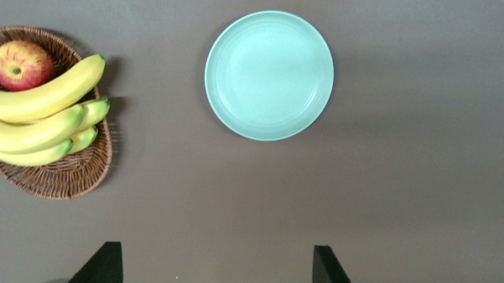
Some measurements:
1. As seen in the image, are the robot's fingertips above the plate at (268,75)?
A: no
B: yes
A: no
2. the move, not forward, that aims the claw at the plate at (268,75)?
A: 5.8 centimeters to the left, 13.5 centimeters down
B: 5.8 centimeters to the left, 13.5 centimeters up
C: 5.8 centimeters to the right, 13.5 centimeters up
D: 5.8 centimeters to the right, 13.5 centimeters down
C: 5.8 centimeters to the right, 13.5 centimeters up
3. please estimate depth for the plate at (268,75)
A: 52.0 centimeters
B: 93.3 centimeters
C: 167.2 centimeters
A: 52.0 centimeters
